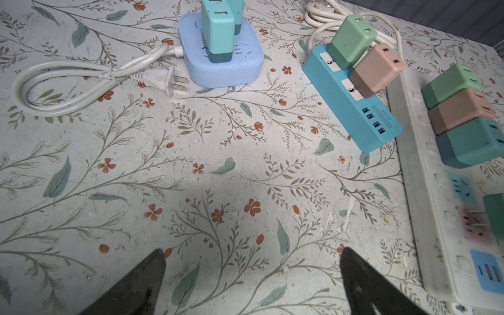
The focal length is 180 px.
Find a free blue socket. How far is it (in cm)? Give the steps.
Location: (368, 120)
Endpoints: (314, 47), (384, 143)
Size in pixels = √((384 - 314)² + (143 - 47)²) = 119 px
Physical size ≈ 15.5 cm
Distance from the camera = focal length × physical size / size in pixels = 180 × 15.5 / 119 = 23.4 cm
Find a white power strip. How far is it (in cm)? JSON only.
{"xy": [443, 195], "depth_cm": 20.5}
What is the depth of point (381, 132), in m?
0.225
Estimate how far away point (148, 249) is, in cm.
15.1
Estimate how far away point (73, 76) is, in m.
0.194
